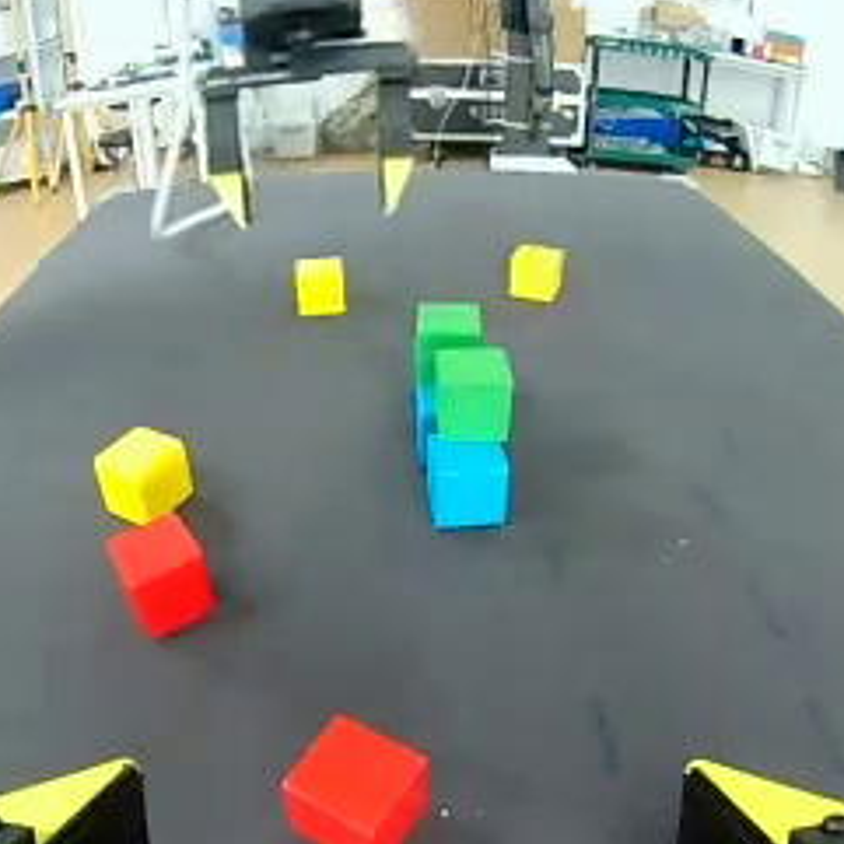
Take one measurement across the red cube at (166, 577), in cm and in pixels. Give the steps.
Actual size ~ 4.1 cm
Opposite edges: (143, 525), (188, 624)
Size in pixels = sqrt((188 - 143)**2 + (624 - 525)**2) = 109 px
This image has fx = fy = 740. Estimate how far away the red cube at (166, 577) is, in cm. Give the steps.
Distance from the camera = focal length * actual size / size in pixels = 740 * 4.1 / 109 = 27.8 cm
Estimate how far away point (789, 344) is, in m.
0.468
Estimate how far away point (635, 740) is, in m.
0.237
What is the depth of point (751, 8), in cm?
368.7
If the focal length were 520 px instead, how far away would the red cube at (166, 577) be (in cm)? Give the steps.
Distance from the camera = focal length * actual size / size in pixels = 520 * 4.1 / 109 = 19.6 cm
